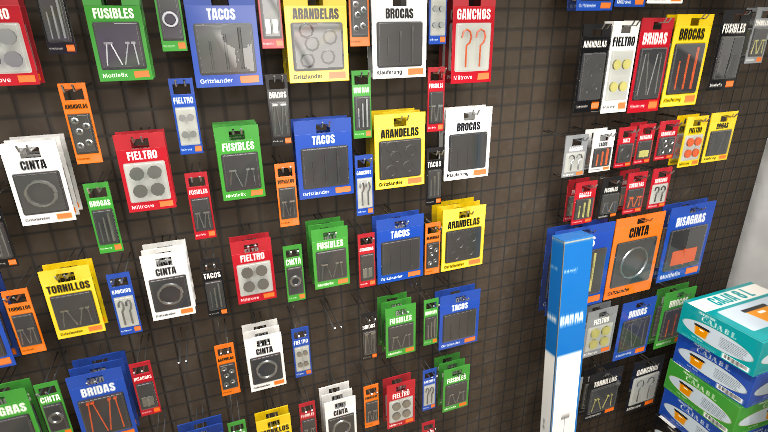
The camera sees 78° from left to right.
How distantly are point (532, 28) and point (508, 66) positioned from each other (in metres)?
0.12

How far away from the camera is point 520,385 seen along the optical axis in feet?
5.88

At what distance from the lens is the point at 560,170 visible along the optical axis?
59.59 inches

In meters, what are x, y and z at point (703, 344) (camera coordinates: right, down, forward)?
(1.065, 0.428, 1.589)

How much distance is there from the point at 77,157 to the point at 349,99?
1.980ft

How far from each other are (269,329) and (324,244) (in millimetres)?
273

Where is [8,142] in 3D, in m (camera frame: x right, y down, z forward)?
(-0.702, -0.137, 0.891)

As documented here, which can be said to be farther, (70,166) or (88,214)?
(88,214)

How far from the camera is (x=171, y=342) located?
124.7 cm

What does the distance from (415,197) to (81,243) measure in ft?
2.74

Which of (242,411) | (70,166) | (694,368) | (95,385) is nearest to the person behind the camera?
(70,166)

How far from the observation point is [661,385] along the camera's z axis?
6.978 feet

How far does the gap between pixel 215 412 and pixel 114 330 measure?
0.38m

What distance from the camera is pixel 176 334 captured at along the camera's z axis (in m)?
1.24

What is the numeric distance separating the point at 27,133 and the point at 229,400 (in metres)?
0.85

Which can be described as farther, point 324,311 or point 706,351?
point 706,351

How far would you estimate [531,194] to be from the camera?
59.24 inches

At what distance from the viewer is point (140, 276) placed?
3.812 ft

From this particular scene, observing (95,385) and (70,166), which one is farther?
(95,385)

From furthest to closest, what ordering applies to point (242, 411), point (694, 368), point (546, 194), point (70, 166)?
point (694, 368), point (546, 194), point (242, 411), point (70, 166)

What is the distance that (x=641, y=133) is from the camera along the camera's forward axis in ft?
4.59

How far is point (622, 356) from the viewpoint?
5.667ft

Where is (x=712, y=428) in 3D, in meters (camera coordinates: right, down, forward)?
(1.114, 0.721, 1.616)
